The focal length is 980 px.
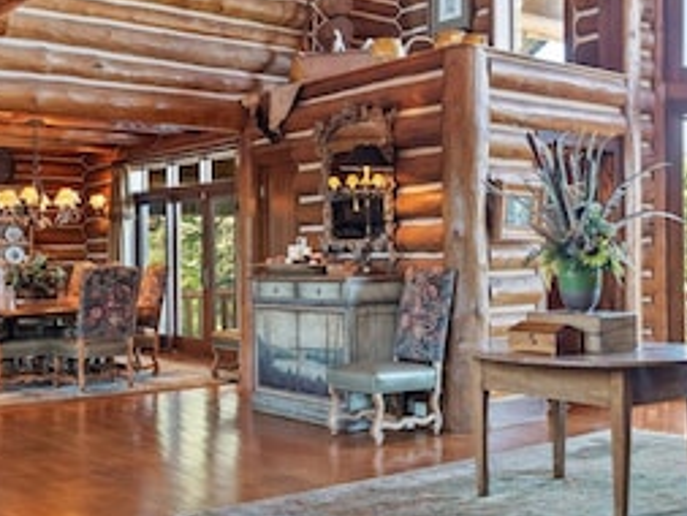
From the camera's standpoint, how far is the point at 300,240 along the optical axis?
29.9 feet

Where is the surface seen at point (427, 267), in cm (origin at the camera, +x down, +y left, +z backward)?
(7, -67, -759)

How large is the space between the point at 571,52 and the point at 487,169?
6.65 ft

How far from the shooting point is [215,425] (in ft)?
24.3

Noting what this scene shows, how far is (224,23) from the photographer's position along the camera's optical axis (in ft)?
31.3

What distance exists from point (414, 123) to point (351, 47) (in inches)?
94.1

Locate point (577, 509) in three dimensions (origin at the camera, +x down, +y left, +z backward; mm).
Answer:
(1173, -1093, -4473)

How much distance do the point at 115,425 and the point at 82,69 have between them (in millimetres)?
3174

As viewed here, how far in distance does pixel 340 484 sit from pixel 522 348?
143cm

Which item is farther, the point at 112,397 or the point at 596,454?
the point at 112,397

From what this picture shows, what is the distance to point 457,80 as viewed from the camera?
705 centimetres

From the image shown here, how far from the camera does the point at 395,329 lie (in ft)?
24.0

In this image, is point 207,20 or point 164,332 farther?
point 164,332

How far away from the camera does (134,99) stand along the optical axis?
912 cm

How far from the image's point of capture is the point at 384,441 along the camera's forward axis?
6525mm

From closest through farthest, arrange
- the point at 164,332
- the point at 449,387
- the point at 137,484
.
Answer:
the point at 137,484
the point at 449,387
the point at 164,332

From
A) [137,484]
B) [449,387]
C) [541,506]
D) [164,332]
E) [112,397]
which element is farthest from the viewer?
[164,332]

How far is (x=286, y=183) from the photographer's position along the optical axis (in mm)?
9851

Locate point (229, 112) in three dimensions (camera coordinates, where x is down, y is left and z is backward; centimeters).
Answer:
(-140, 105, -961)

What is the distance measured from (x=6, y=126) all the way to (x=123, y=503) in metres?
8.80

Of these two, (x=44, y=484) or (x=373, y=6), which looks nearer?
(x=44, y=484)

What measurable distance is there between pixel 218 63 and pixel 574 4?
3399mm

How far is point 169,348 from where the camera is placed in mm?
13309
